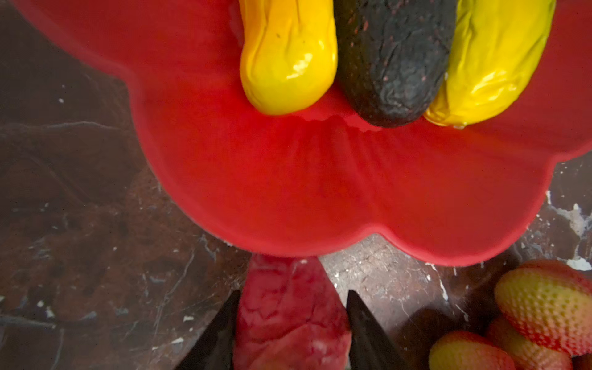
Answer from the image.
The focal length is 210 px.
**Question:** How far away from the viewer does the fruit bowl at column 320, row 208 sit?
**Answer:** approximately 7.8 centimetres

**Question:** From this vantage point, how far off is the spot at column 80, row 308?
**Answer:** approximately 9.9 centimetres

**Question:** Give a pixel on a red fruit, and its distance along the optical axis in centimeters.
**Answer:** column 288, row 323, 7.2 centimetres

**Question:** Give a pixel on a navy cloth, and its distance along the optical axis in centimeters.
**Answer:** I don't see any navy cloth in this image.

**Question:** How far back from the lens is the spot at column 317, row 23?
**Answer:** approximately 7.5 centimetres

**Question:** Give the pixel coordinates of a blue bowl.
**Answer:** I'd need a view that shows the blue bowl, and this one doesn't.

